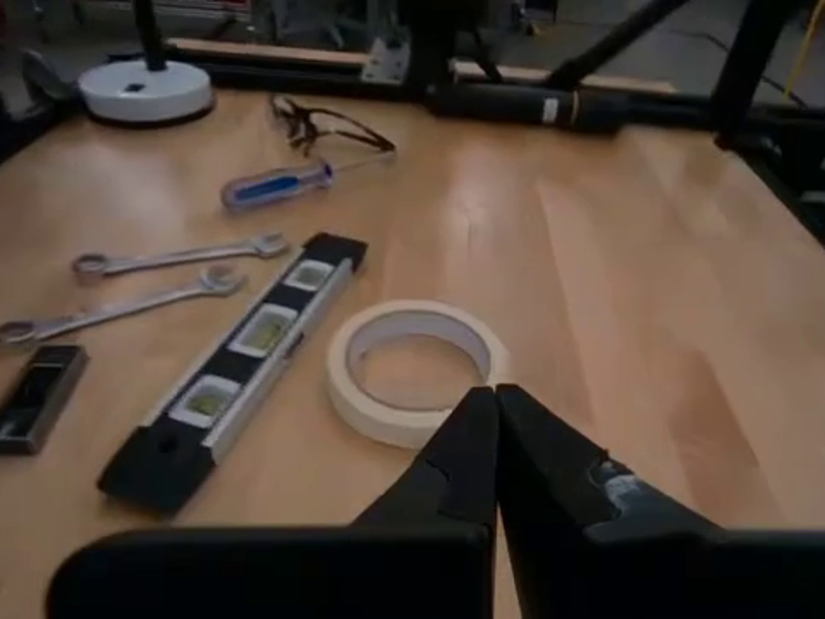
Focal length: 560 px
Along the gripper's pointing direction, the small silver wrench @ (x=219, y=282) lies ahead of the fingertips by two hundred sixty-six millimetres.
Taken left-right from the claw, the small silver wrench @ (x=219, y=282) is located one hundred sixty-three millimetres to the left.
